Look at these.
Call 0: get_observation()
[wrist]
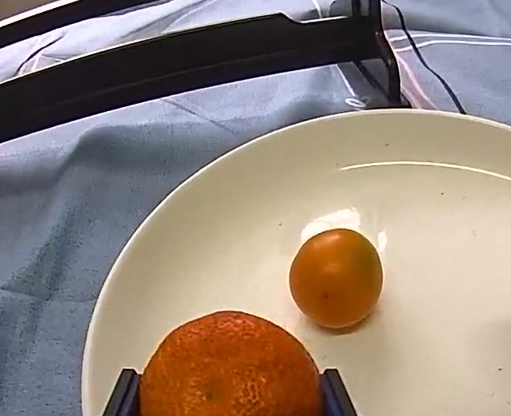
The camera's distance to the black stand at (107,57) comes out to 30.0 centimetres.
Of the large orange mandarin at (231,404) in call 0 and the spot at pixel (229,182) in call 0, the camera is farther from the spot at pixel (229,182) in call 0.
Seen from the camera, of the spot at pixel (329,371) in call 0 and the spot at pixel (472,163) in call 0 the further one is the spot at pixel (472,163) in call 0.
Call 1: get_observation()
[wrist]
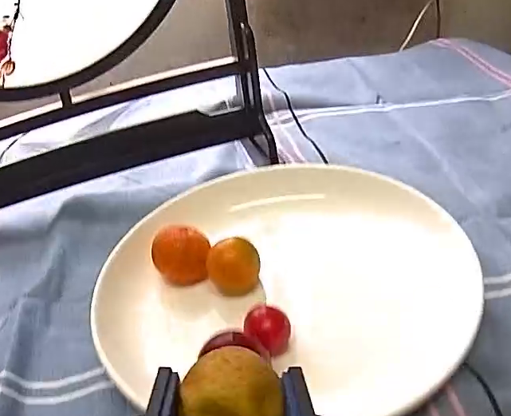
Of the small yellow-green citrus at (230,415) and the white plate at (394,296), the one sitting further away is the white plate.
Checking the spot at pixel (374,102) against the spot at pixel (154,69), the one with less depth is the spot at pixel (374,102).
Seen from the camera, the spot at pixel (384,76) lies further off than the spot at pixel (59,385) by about 36.3 centimetres.
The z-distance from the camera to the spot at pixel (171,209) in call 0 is 22.5 centimetres.
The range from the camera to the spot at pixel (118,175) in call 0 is 29.5 centimetres.
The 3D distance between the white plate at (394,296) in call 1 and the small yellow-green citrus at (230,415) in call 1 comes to 23.8 centimetres.
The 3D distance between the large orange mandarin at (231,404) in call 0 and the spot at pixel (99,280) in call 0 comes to 16.4 centimetres.
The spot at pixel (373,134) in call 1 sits 52.1 centimetres from the camera.
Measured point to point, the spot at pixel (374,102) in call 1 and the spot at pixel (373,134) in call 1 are 9.3 centimetres apart.
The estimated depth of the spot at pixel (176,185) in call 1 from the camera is 47.9 centimetres.
